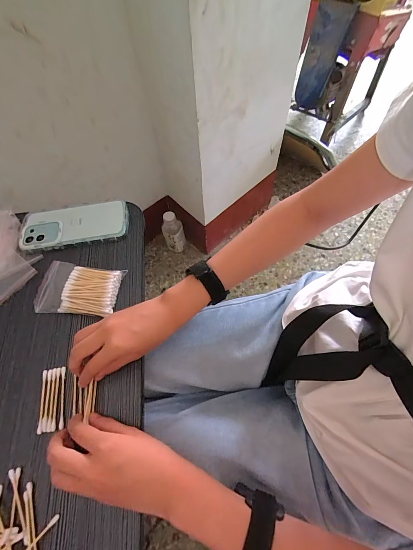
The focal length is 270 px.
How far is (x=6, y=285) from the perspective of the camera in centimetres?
38.9

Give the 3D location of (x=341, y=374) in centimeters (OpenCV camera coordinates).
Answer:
(15.2, 11.2, 30.1)

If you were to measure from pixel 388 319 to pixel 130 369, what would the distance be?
30.6 cm

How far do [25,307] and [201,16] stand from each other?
511 millimetres

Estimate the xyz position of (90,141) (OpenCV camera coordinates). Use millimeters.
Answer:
(-264, -305, 609)

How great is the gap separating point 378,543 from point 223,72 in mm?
745

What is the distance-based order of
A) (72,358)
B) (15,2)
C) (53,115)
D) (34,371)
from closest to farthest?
(72,358)
(34,371)
(15,2)
(53,115)

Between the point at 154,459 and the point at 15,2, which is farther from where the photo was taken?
the point at 15,2

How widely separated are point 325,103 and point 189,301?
114.6 cm

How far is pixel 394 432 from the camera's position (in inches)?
11.09

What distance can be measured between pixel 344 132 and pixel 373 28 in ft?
1.49

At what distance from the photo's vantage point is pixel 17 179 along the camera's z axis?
0.56 meters

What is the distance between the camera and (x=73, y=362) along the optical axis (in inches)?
11.94

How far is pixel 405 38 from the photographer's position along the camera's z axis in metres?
1.58

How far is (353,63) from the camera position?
0.90 m

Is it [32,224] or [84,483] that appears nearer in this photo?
[84,483]

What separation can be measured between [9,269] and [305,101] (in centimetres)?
114.3

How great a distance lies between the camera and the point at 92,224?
0.43 metres

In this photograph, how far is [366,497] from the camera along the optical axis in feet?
0.98

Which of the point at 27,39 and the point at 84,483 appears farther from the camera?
the point at 27,39

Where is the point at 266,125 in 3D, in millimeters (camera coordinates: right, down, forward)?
(165, -408, 730)

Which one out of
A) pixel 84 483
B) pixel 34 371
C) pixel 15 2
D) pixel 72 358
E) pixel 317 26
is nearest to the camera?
pixel 84 483

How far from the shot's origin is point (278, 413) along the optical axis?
0.37 meters
